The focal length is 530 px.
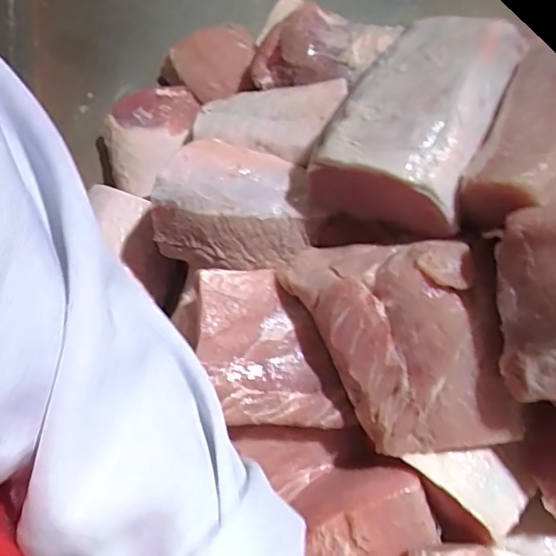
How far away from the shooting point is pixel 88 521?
8.95 inches

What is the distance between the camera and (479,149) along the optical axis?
0.389 metres

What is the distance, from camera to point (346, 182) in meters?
0.402

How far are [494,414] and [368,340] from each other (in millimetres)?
112

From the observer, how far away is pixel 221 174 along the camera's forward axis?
1.456ft

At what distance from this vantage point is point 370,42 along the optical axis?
617mm

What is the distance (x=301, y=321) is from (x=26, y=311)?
0.836 ft

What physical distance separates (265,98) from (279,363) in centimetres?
29.9

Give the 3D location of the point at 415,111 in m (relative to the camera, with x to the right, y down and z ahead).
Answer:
(0.102, -0.123, 0.394)

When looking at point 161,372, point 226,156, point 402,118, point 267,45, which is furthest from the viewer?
point 267,45

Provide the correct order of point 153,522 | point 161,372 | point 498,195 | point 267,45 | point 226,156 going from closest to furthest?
point 153,522 → point 161,372 → point 498,195 → point 226,156 → point 267,45

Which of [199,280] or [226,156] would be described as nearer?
[199,280]

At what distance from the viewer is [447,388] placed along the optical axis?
0.390 meters

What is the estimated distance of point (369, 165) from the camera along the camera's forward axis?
1.243 feet

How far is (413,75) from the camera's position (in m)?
0.423

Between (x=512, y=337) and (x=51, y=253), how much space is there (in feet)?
0.973

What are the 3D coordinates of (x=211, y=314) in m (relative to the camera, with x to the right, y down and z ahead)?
(-0.050, 0.027, 0.401)

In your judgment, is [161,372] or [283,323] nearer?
[161,372]

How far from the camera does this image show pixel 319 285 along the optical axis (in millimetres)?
398

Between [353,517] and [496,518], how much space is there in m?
0.108

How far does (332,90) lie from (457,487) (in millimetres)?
387

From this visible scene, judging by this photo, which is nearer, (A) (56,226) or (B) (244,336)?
(A) (56,226)

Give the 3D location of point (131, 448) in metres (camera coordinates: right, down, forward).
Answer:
(-0.065, 0.076, 0.237)
